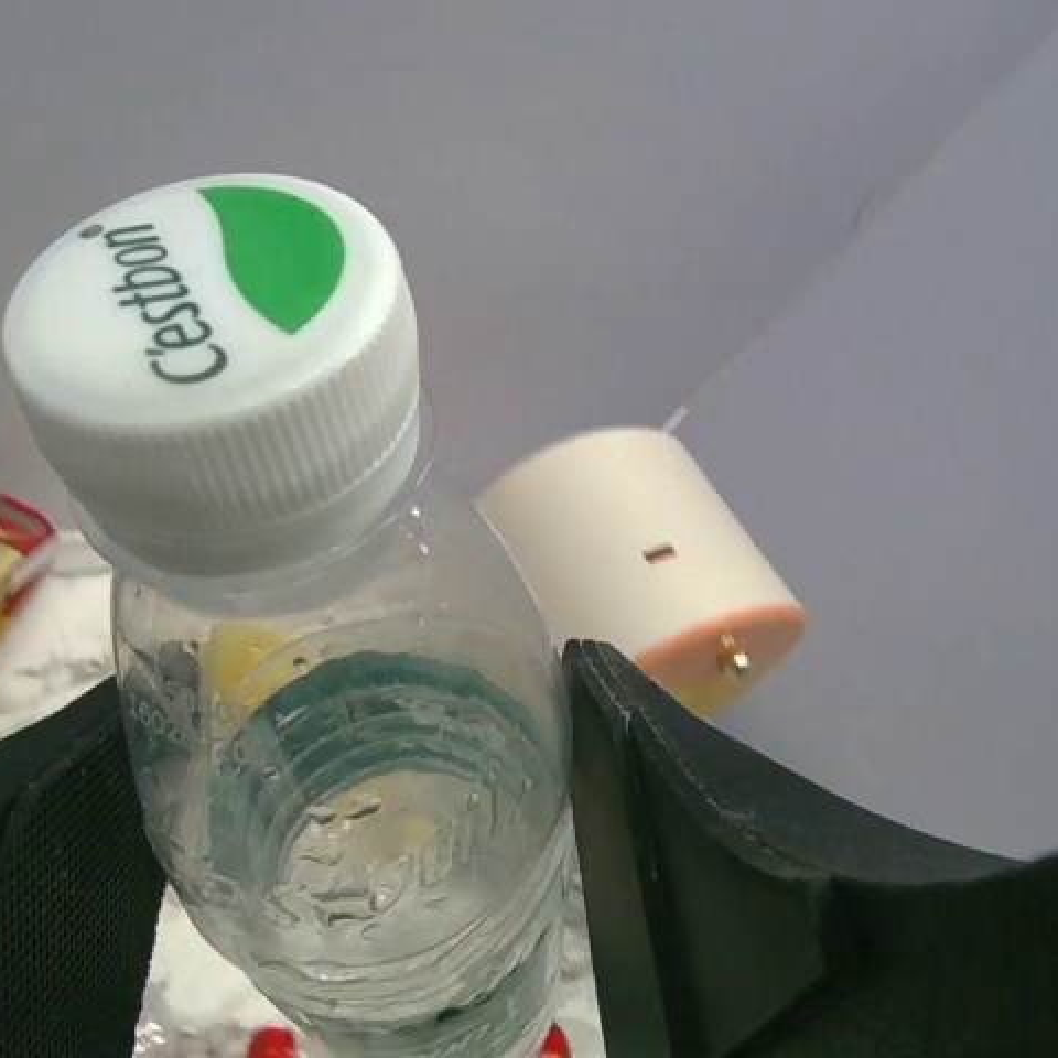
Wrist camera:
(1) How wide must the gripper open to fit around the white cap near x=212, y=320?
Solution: 1.4 inches
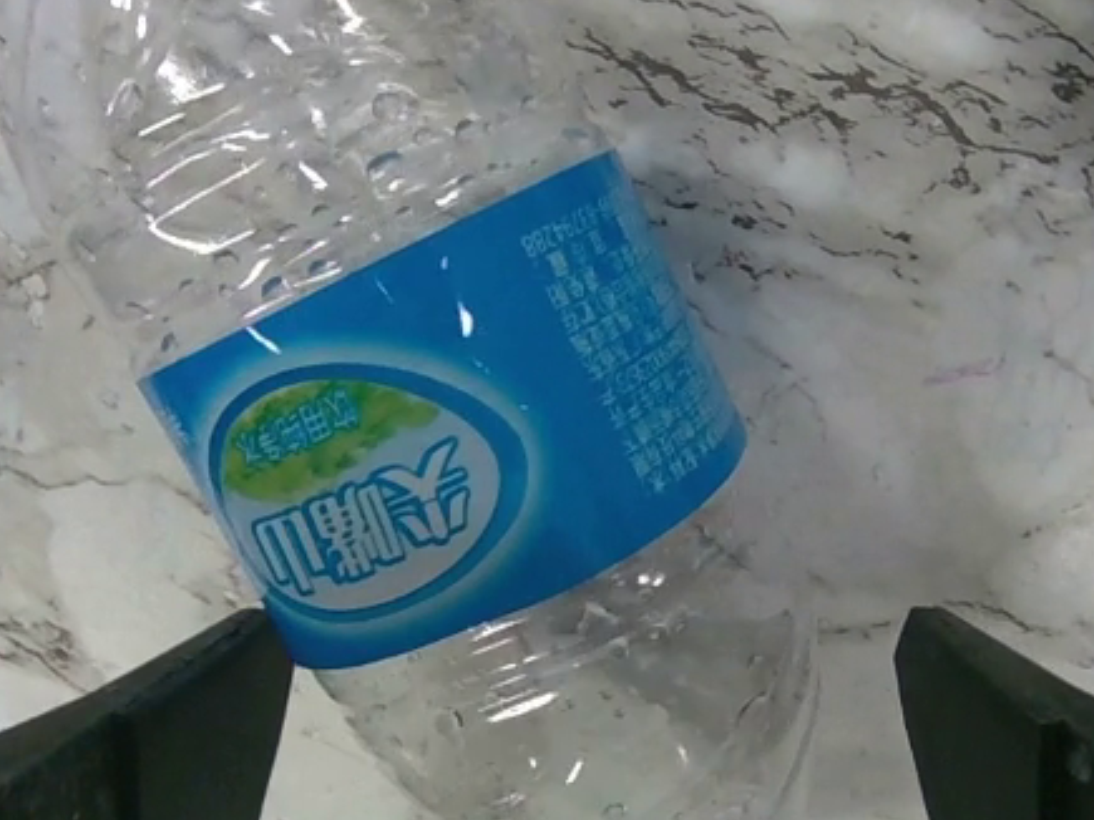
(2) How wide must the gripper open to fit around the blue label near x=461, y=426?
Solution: 1.5 inches
